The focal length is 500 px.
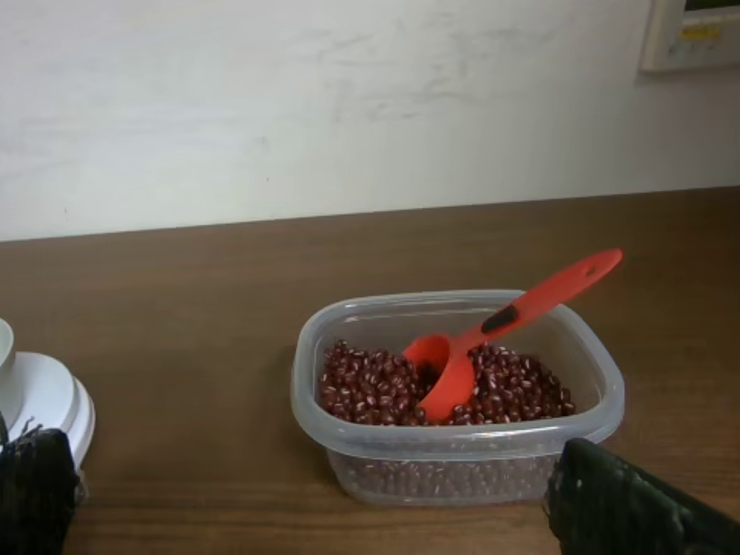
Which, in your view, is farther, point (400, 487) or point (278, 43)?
point (278, 43)

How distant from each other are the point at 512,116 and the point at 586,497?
1.783 feet

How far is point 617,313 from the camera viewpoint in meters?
0.416

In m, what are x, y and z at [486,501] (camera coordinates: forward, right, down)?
(0.265, 0.059, 0.116)

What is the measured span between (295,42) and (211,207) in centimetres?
21.8

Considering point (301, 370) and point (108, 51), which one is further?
point (108, 51)

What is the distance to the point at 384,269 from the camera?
19.49 inches

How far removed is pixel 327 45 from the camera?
20.61 inches

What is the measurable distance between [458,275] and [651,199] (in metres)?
0.288

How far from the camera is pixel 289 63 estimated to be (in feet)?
1.742

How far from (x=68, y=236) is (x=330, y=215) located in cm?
33.9

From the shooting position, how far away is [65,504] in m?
0.086

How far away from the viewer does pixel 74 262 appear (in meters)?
0.537

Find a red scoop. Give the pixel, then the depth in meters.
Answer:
[514, 318], 0.259 meters

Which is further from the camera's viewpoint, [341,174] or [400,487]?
[341,174]

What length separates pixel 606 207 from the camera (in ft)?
1.948

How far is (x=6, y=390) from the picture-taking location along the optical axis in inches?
10.42

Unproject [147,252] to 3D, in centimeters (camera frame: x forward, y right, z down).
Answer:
(55.2, -25.6, -2.9)
